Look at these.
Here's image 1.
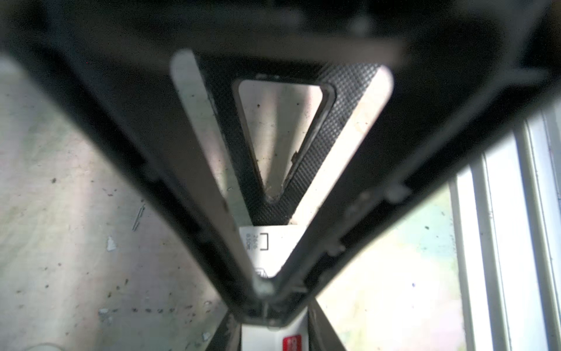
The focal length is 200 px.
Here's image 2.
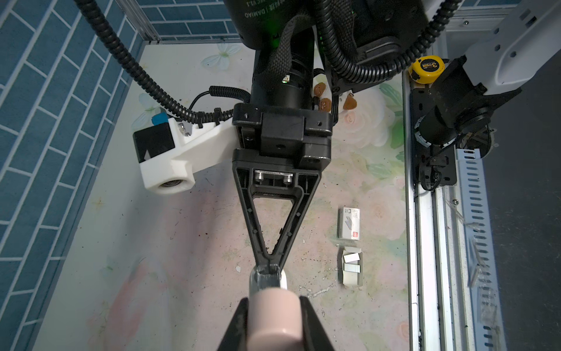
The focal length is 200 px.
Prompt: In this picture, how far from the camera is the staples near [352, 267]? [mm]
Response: 352 millimeters

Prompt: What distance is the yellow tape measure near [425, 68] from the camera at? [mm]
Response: 409 millimeters

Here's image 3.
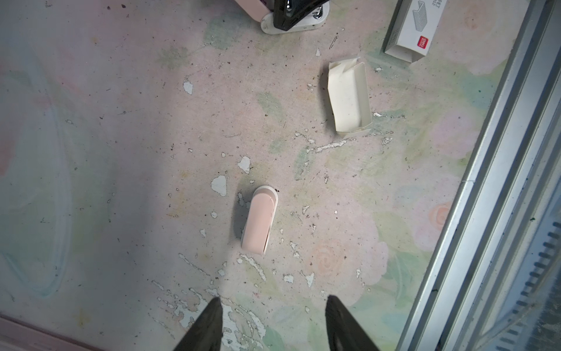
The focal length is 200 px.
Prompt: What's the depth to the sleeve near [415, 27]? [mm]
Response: 179 millimeters

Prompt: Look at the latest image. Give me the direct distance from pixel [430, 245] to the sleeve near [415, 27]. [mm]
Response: 203 millimeters

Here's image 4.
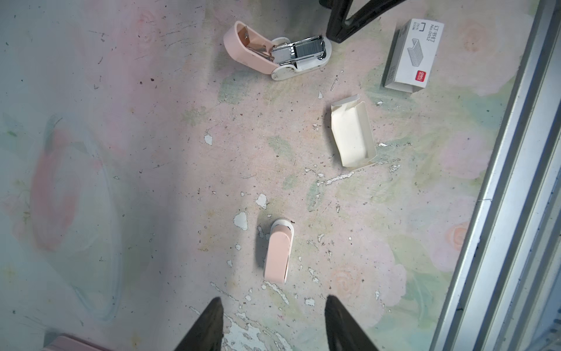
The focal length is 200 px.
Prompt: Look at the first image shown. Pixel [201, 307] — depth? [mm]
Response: 97 millimeters

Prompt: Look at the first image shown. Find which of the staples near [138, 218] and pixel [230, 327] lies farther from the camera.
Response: the staples near [138, 218]

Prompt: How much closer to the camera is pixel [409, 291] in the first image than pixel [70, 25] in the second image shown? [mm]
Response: 336 millimeters

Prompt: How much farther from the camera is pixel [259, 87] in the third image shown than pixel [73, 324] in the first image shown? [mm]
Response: 109 millimeters

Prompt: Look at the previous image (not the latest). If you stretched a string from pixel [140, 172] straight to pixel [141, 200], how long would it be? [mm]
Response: 29 millimeters

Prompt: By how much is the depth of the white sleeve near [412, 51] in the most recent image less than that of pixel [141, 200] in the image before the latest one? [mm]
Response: 33 millimeters

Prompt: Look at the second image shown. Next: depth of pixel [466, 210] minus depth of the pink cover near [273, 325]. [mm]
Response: 286 millimeters

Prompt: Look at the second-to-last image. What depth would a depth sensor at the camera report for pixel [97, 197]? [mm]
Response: 221 millimeters

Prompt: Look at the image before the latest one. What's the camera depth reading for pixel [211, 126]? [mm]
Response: 209 millimeters

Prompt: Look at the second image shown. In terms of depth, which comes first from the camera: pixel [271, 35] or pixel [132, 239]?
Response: pixel [271, 35]

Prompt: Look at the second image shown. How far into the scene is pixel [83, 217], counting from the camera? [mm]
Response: 462 millimeters

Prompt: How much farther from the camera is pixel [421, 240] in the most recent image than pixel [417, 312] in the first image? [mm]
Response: 118 millimeters

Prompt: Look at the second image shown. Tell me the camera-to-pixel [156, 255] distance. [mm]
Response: 414 millimeters

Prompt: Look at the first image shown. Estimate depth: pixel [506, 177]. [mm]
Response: 113 millimeters

